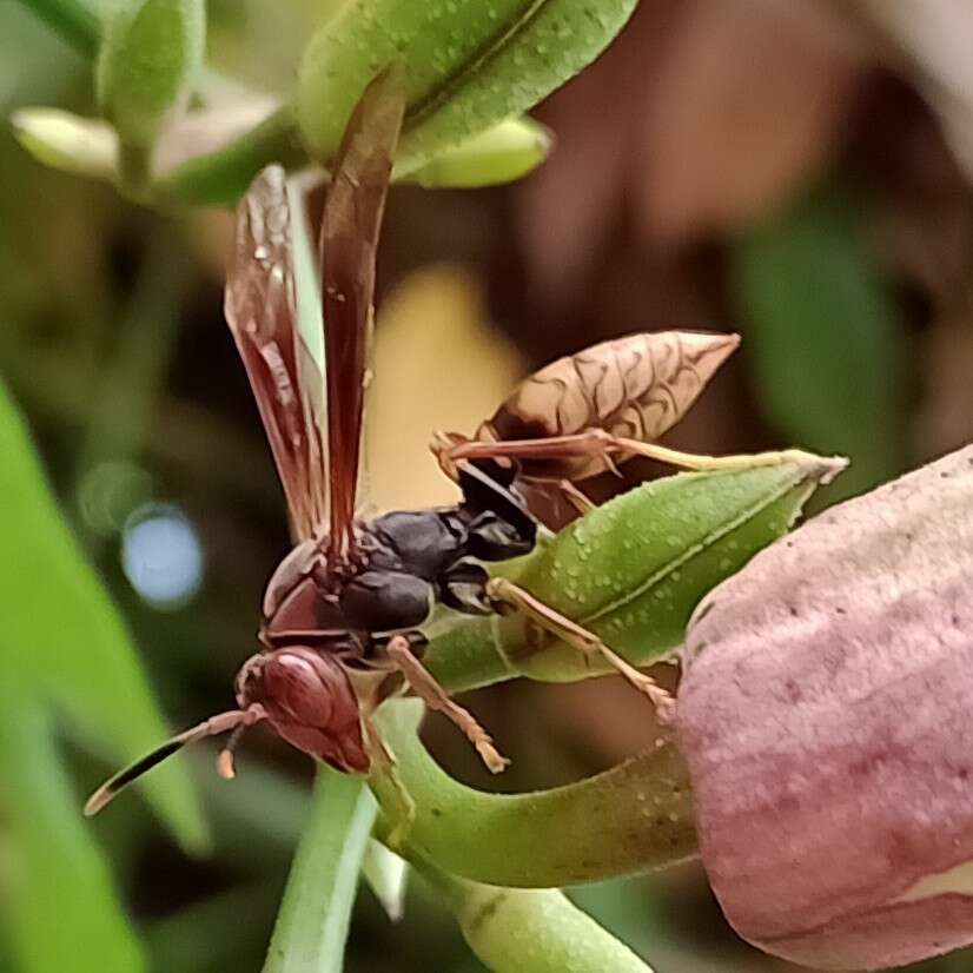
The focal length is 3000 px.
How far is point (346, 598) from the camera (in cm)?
12.2
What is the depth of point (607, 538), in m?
0.108
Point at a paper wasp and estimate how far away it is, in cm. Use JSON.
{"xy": [392, 555], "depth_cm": 12.6}
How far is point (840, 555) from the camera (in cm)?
9.8
